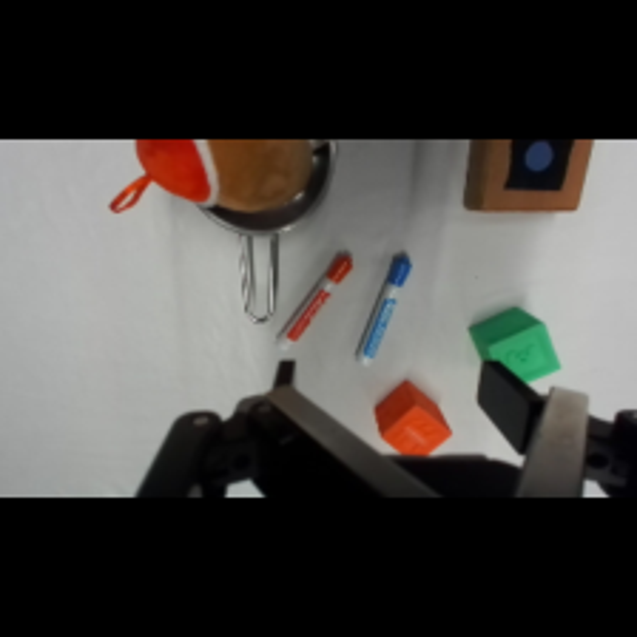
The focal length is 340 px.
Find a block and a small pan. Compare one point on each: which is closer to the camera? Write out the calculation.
Block: at (410, 422), depth ~ 36.4 cm
Small pan: at (274, 223), depth ~ 30.5 cm
Compare the depths: 30.5 < 36.4
Answer: small pan
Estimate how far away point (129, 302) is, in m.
0.379
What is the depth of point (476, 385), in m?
0.401
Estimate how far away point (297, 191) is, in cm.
29.6
